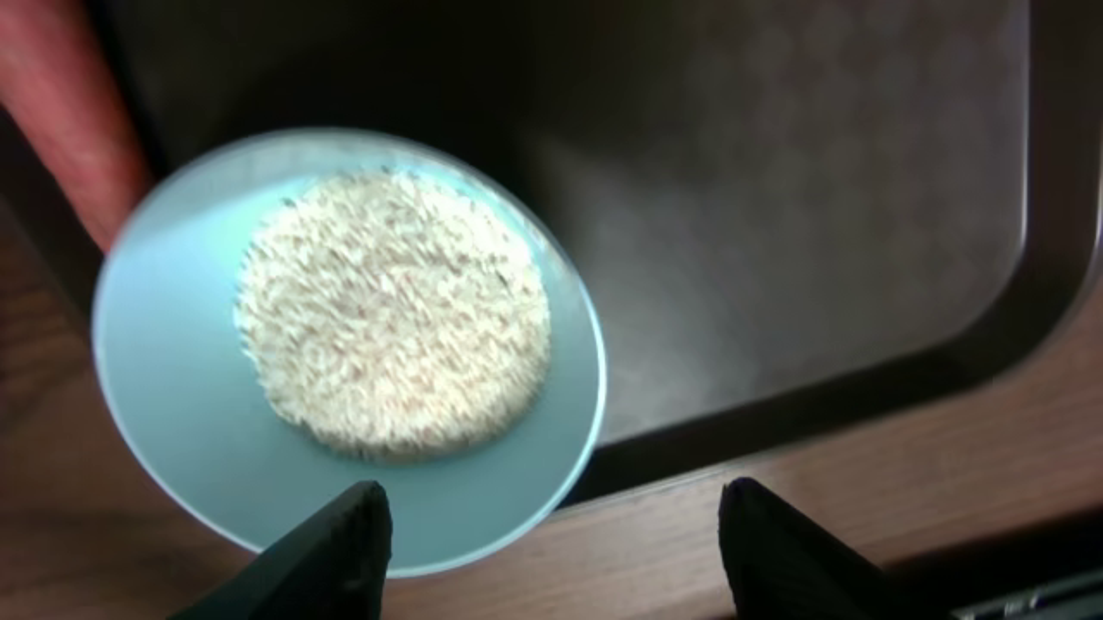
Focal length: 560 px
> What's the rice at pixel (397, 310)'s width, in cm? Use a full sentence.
Side to side, the width of the rice at pixel (397, 310) is about 9.1 cm.
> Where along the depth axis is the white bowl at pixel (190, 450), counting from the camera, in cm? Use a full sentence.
In this image, the depth of the white bowl at pixel (190, 450) is roughly 14.7 cm.
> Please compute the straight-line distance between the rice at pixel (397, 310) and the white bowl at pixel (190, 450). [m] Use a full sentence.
A string stretched from the rice at pixel (397, 310) to the white bowl at pixel (190, 450) would measure 0.065 m.
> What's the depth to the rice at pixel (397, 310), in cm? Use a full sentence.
The rice at pixel (397, 310) has a depth from the camera of 16.3 cm.
